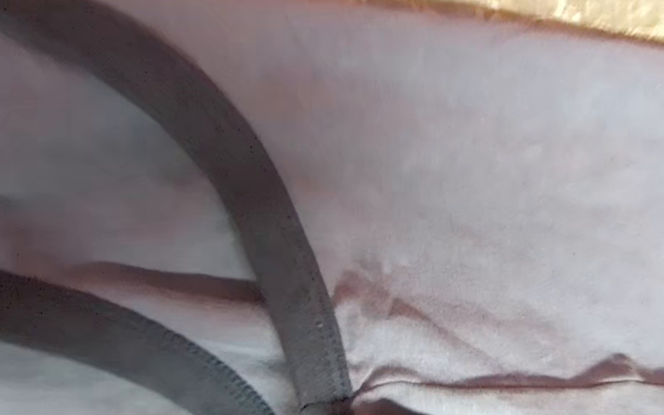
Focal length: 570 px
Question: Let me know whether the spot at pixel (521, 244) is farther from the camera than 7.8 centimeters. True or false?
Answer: True.

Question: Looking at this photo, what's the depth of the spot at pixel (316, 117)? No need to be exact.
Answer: 18 centimeters.

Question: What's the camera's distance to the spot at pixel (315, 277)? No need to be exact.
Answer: 17 centimeters.

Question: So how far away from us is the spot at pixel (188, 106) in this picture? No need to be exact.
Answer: 17 centimeters.

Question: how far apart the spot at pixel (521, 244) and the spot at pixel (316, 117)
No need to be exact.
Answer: 8 centimeters.

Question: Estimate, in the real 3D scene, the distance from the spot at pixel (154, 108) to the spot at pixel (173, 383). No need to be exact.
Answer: 7 centimeters.

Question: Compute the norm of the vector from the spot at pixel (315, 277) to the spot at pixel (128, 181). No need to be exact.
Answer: 6 centimeters.

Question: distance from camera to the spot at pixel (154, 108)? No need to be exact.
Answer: 17 centimeters.

